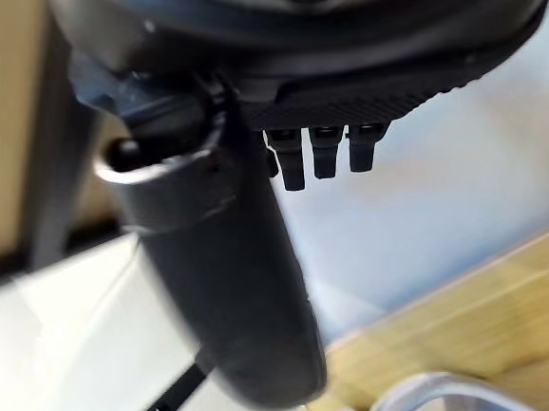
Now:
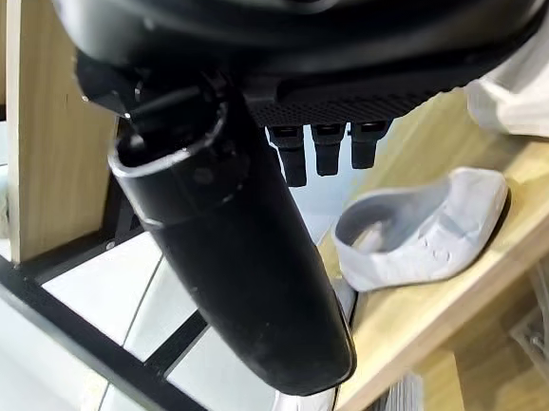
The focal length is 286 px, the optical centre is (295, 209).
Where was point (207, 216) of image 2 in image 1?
on the gripper
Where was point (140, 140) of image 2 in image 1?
on the gripper
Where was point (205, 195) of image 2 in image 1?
on the gripper
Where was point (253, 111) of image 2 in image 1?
on the gripper
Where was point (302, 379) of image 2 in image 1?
on the gripper
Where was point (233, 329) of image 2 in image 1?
on the gripper
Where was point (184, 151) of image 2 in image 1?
moved
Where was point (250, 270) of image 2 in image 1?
on the gripper
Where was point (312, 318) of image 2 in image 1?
on the gripper
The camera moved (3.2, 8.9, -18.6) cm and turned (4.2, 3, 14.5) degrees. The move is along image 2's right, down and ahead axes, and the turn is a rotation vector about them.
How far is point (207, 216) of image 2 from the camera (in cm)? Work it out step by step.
In image 1: it moves with the camera, so can't triangulate
Depth by eye ≈ 5.6 cm
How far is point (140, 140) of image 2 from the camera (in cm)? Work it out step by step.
In image 1: it moves with the camera, so can't triangulate
Depth by eye ≈ 5.4 cm
